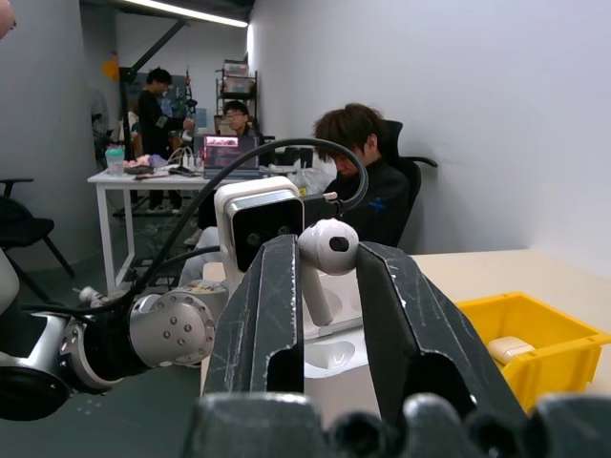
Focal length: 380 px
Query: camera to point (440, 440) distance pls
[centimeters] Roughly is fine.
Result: about 5 cm
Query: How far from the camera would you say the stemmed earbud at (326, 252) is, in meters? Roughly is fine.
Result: about 0.10 m
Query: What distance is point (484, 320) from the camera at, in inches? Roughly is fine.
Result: about 18 in
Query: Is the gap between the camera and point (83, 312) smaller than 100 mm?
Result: no
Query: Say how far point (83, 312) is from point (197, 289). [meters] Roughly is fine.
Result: about 0.09 m
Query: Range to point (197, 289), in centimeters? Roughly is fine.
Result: about 28 cm
